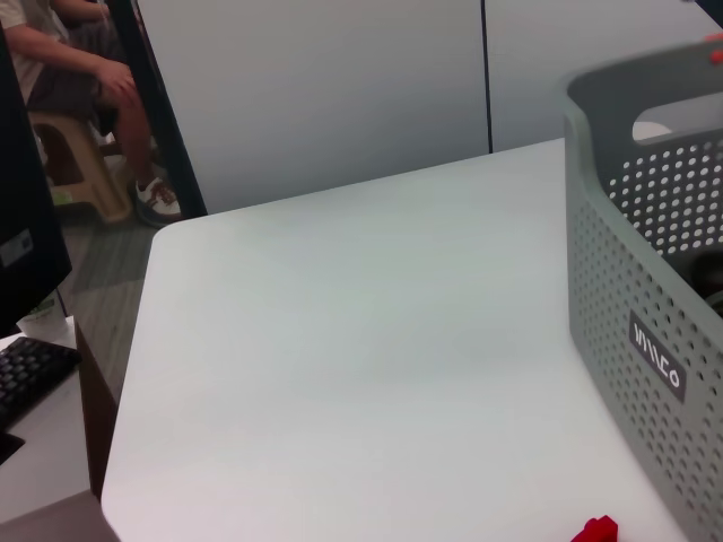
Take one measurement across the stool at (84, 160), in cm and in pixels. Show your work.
True span ≈ 35.7 cm
Edges: (72, 117), (101, 216)
Apparent span = √((101 − 72)² + (216 − 117)²) = 103 px
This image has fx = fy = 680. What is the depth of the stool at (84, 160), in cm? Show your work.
Distance = focal length × true span / apparent span = 680 × 35.7 / 103 = 235.7 cm
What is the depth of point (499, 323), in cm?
55.2
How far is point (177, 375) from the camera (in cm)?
56.6
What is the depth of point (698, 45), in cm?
45.1
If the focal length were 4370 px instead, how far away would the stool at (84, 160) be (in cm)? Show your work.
Distance = focal length × true span / apparent span = 4370 × 35.7 / 103 = 1514.7 cm
